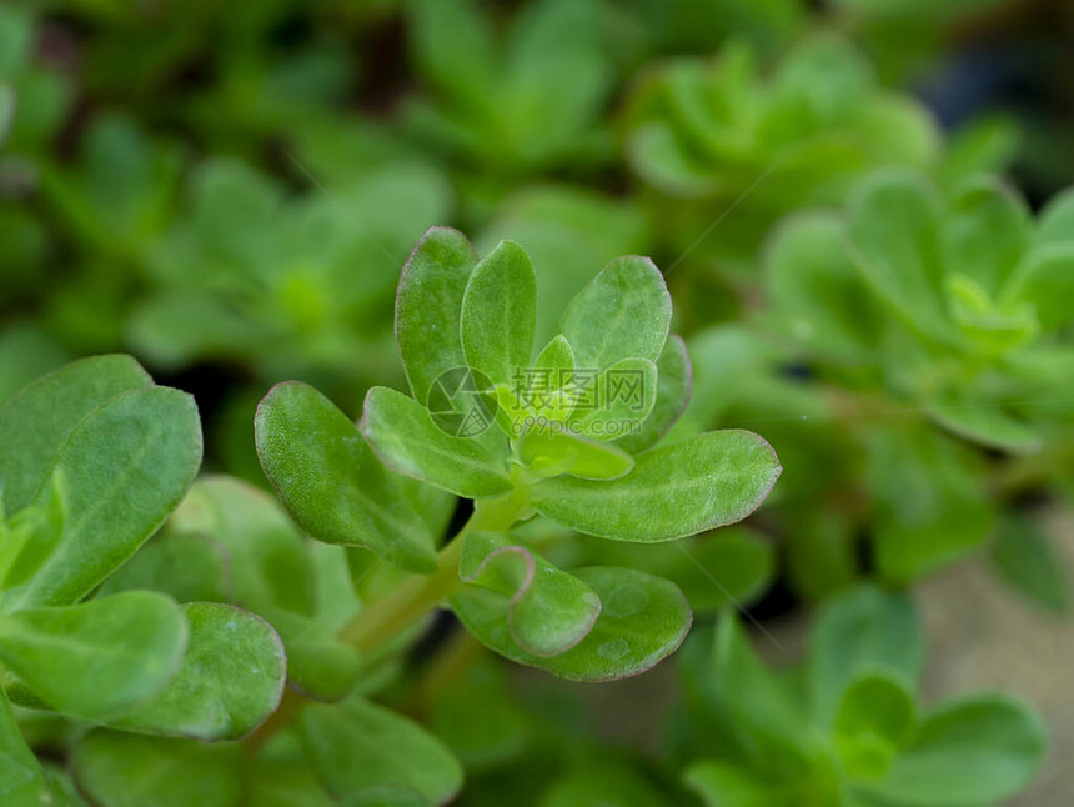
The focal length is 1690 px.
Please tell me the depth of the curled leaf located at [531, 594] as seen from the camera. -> 14.6 cm
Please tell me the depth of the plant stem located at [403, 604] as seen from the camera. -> 16.8 cm
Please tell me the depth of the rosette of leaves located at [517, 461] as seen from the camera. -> 15.4 cm
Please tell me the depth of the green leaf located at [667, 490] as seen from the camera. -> 15.2 cm
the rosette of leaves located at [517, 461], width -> 4.4 cm
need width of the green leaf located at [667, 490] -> 0.8 cm
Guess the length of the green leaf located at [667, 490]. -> 2.2 cm
